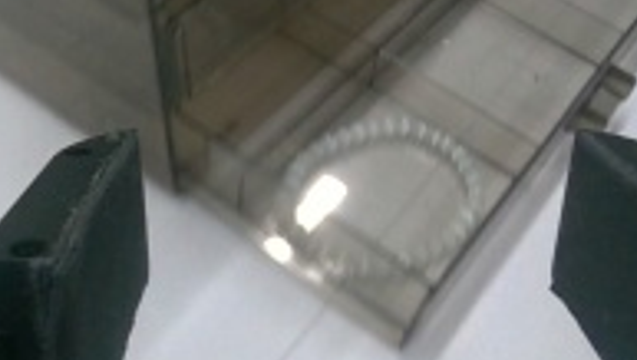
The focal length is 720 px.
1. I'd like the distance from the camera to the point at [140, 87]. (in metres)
0.194 m or so.
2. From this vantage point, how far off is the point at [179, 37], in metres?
The point at [179, 37] sits about 0.184 m away.
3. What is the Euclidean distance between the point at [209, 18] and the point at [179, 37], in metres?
0.012 m
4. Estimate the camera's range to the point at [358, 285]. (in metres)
Roughly 0.215 m.
